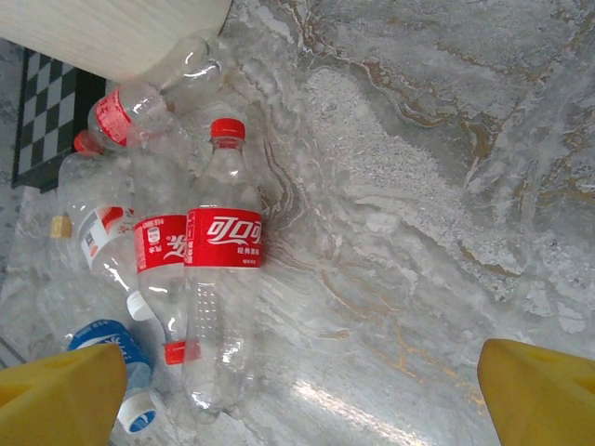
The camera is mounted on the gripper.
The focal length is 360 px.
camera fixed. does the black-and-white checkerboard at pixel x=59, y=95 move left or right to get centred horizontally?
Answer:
right
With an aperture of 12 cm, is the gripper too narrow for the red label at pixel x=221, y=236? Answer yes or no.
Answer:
no
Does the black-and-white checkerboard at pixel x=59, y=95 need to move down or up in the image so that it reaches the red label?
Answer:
down
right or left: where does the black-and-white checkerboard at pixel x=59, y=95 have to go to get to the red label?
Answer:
right
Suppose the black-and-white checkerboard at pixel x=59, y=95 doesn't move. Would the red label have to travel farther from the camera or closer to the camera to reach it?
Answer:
farther
